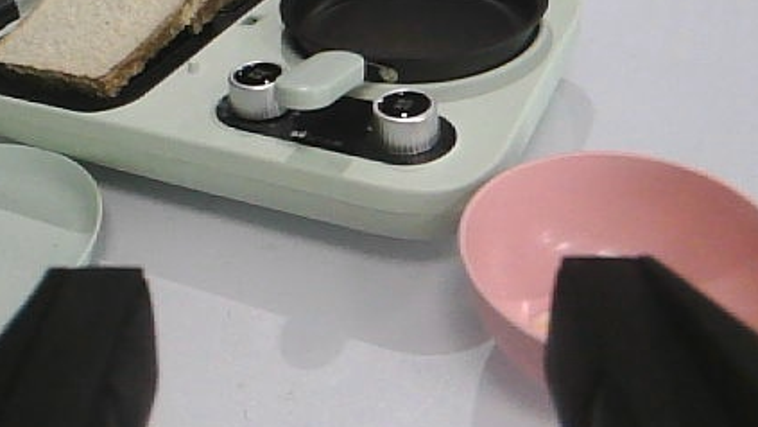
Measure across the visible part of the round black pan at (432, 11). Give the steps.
Physical size ≈ 15.7 cm
Opposite edges: (282, 13), (543, 13)
Size in pixels = 543 - 282 = 261 px
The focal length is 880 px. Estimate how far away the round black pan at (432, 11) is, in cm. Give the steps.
Depth = focal length · physical size / size in pixels = 880 · 15.7 / 261 = 52.9 cm
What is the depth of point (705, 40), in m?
0.63
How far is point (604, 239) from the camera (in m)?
0.41
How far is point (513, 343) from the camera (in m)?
0.34
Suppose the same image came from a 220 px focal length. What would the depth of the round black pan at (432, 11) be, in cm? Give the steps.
Depth = focal length · physical size / size in pixels = 220 · 15.7 / 261 = 13.2 cm
